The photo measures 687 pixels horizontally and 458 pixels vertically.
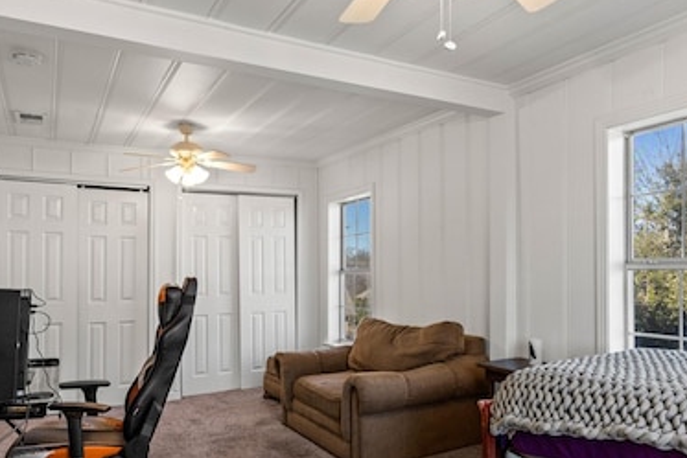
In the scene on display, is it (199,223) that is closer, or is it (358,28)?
(358,28)

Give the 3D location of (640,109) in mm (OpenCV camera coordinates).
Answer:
(1611, -638, 2936)

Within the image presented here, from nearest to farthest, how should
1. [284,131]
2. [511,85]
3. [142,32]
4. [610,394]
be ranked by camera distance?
1. [610,394]
2. [142,32]
3. [511,85]
4. [284,131]

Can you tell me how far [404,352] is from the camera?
12.8ft

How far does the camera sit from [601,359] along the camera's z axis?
7.20 feet

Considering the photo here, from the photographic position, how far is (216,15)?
272 centimetres

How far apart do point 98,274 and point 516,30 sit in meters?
4.33

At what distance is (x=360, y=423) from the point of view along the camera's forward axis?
127 inches

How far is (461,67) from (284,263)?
3346mm

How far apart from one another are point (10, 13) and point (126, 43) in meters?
0.45

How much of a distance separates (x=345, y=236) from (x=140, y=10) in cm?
365

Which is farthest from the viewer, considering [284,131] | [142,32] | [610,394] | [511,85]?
[284,131]

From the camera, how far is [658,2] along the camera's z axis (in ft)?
8.48

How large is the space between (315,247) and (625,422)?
4.71 meters

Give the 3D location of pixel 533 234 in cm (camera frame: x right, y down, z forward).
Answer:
(127, 5, 355)

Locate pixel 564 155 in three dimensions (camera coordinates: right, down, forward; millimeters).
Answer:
(1385, -448, 3369)

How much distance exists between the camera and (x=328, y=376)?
4.16 m

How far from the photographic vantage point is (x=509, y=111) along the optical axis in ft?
12.3

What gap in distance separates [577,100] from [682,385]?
2099 mm

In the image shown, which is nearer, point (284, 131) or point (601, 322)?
point (601, 322)

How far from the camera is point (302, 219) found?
20.3 feet

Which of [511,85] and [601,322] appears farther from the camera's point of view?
[511,85]

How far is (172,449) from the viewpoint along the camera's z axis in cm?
369
